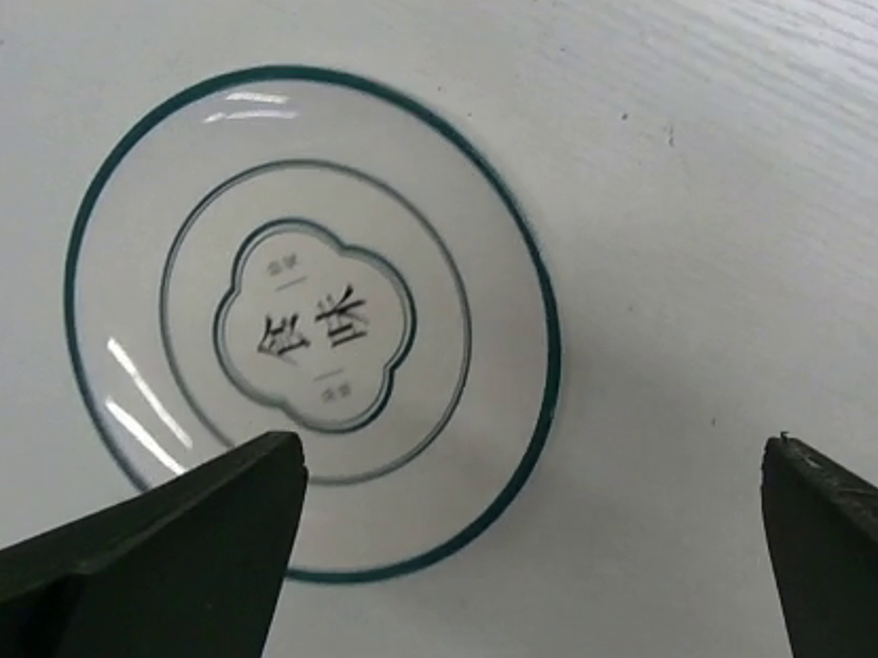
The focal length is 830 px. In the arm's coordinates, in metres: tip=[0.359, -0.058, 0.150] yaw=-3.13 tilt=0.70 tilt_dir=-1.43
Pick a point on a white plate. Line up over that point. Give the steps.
White plate: at (303, 259)
Going straight down, the gripper lands at: (590, 331)
Offset right in the image ≈ -0.101 m
Offset up in the image ≈ 0.024 m
Image right, in the arm's axes = (cos(yaw), sin(yaw)) = (cos(-3.13), sin(-3.13)) = (-1.000, -0.012)
Image up, in the arm's axes = (-sin(yaw), cos(yaw)) = (0.012, -1.000)
Move = offset right × image right + offset up × image up = -0.101 × (-1.000, -0.012) + 0.024 × (0.012, -1.000) = (0.101, -0.023) m
Target = tip + move = (0.359, -0.058) + (0.101, -0.023) = (0.460, -0.081) m
Distance to move = √(0.101² + (-0.023)²) = 0.104 m
Lined up before the move (within 0.02 m)? 0.104 ≥ 0.02, so no
